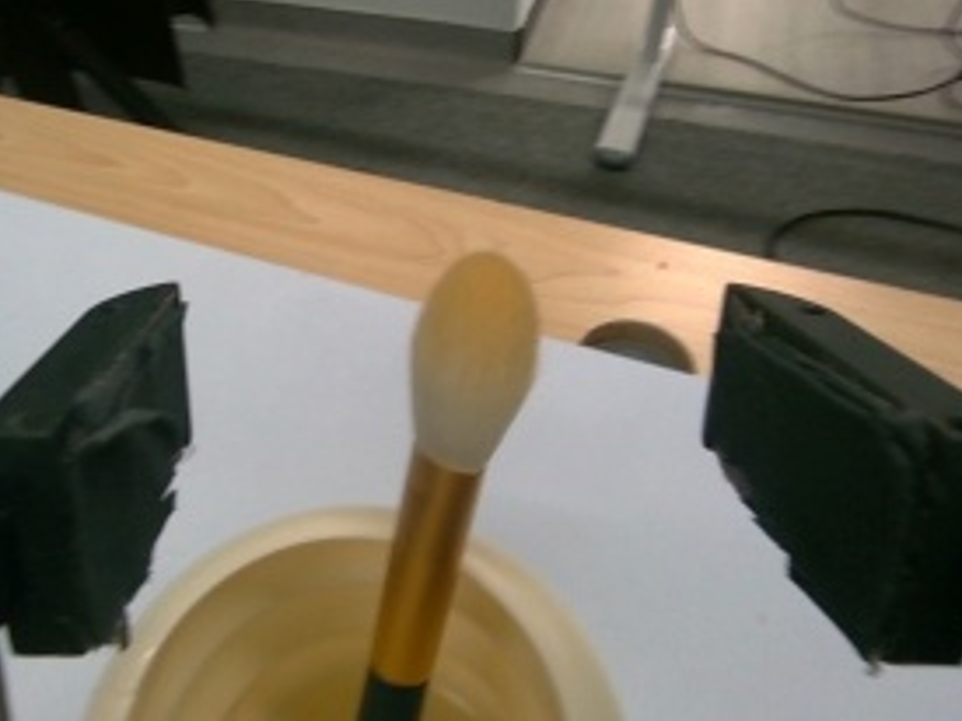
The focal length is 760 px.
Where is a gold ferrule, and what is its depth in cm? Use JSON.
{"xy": [442, 491], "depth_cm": 12.6}
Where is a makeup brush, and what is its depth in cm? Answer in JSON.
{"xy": [477, 320], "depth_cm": 11.8}
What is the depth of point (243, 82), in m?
1.650
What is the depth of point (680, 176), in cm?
134.2
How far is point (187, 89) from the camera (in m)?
1.650
